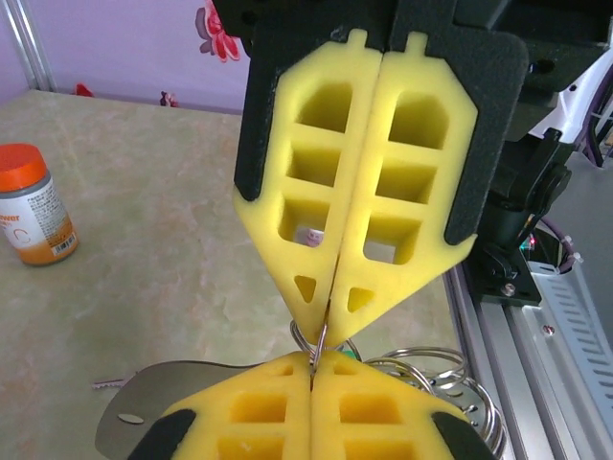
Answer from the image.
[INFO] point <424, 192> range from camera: 3.1 inches
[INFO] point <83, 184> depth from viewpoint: 18.9 inches
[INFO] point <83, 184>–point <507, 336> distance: 20.4 inches
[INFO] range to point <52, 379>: 11.2 inches
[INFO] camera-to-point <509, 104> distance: 2.8 inches
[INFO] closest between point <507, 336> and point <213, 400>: point <213, 400>
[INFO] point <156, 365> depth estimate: 11.9 inches
